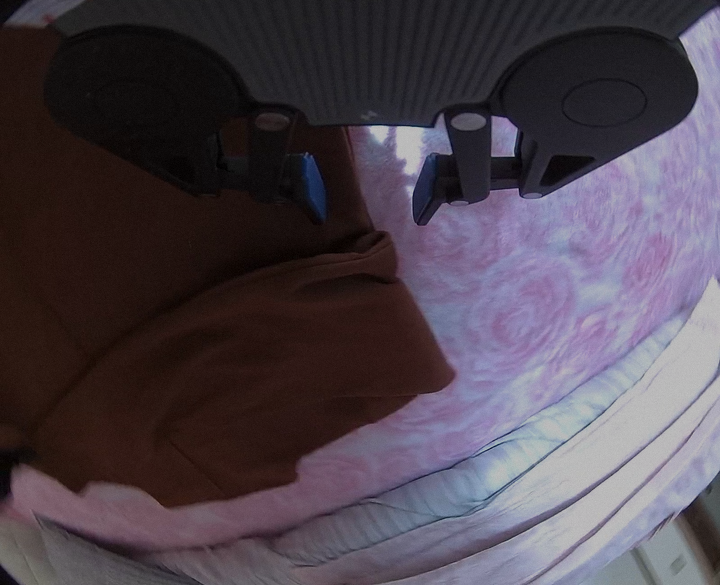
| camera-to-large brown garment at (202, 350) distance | 18.7 cm. |
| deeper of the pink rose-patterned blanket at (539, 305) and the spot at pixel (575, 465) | The spot at pixel (575, 465). |
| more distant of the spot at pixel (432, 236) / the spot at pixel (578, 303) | The spot at pixel (578, 303). |
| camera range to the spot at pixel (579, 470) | 30.4 cm. |
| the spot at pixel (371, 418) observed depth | 27.0 cm. |
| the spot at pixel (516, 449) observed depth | 35.4 cm. |
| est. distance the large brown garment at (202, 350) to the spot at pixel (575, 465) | 40.7 cm. |
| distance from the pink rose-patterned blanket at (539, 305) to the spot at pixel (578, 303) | 5.7 cm. |
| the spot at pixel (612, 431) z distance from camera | 31.2 cm. |
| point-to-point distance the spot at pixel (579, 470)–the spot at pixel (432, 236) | 33.8 cm. |
